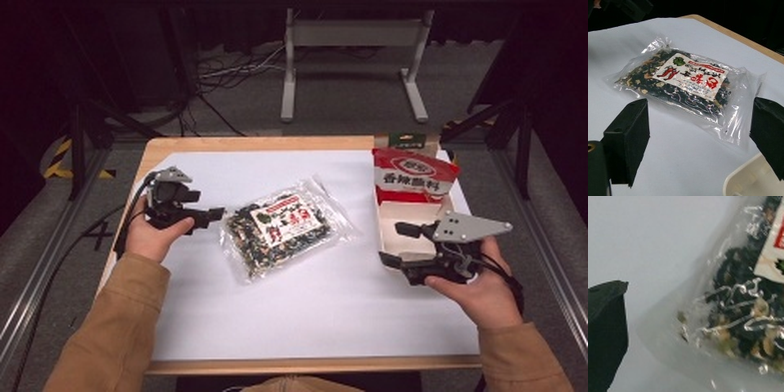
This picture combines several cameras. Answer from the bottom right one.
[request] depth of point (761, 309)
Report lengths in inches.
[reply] 7.1
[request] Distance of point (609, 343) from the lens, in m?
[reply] 0.093
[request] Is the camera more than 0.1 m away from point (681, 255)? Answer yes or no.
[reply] Yes.
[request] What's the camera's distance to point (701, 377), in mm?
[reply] 180
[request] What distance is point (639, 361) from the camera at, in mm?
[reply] 185
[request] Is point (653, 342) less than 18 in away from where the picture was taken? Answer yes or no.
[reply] Yes.
